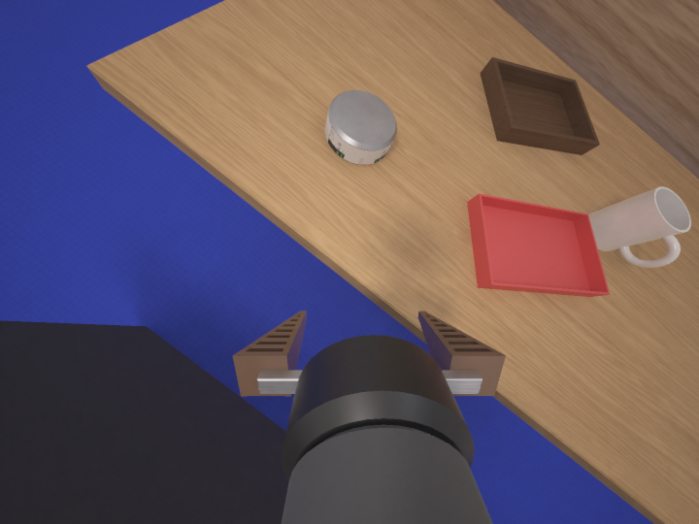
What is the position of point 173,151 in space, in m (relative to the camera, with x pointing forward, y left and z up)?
(0.938, 0.668, 0.418)

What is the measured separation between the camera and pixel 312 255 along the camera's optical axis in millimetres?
969

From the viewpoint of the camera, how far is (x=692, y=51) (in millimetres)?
445

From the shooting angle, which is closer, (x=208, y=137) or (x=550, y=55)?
(x=208, y=137)

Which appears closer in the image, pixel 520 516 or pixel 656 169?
pixel 656 169

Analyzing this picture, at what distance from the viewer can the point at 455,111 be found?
38.4 centimetres

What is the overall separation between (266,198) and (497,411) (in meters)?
1.203

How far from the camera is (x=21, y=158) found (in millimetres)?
806

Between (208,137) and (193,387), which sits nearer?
(208,137)

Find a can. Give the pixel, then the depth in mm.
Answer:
[360, 127], 282 mm

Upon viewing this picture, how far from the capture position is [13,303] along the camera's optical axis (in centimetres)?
70.7

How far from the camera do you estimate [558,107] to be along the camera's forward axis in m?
0.455

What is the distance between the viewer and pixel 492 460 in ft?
3.076

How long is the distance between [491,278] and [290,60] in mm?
377

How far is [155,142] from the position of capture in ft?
3.053

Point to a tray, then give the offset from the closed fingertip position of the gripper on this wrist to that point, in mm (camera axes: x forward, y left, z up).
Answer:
(534,248), offset (179, -249, 53)

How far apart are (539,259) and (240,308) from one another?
836mm

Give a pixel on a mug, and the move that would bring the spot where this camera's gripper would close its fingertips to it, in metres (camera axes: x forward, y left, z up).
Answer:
(642, 224), offset (0.162, -0.379, 0.084)

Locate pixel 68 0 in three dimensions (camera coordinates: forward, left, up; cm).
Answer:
(99.1, 112.6, 104.8)

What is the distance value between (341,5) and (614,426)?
0.691 m
